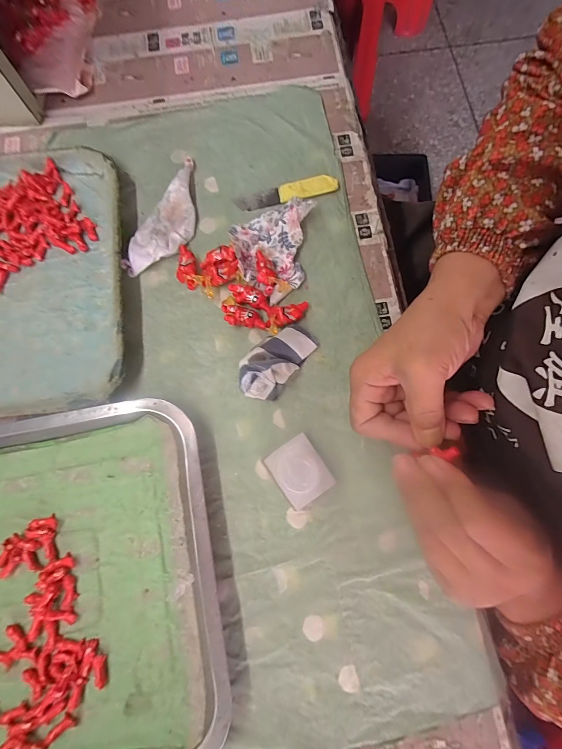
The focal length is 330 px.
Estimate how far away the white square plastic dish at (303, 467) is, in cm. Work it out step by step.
Edge pixels: (281, 445), (317, 499)
Physical span across the line of sight ≈ 5.4 cm
Span in the image = √((317 - 281)² + (499 - 445)²) = 65 px
Distance from the camera = focal length · physical span / span in the image = 330 · 5.4 / 65 = 27.4 cm
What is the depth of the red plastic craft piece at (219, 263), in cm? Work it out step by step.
Edge pixels: (220, 245), (220, 286)
Physical span across the line of sight ≈ 3.9 cm
Span in the image = 286 - 245 = 41 px
Distance from the camera = focal length · physical span / span in the image = 330 · 3.9 / 41 = 31.4 cm
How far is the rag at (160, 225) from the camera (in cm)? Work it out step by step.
Edge pixels: (194, 162), (123, 265)
Physical span across the line of sight ≈ 12.3 cm
Span in the image = √((194 - 123)² + (265 - 162)²) = 125 px
Distance from the camera = focal length · physical span / span in the image = 330 · 12.3 / 125 = 32.5 cm
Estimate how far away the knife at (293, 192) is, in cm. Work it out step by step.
Edge pixels: (236, 206), (338, 181)
Physical span across the line of sight ≈ 10.6 cm
Span in the image = √((338 - 236)² + (206 - 181)²) = 105 px
Distance from the camera = focal length · physical span / span in the image = 330 · 10.6 / 105 = 33.3 cm
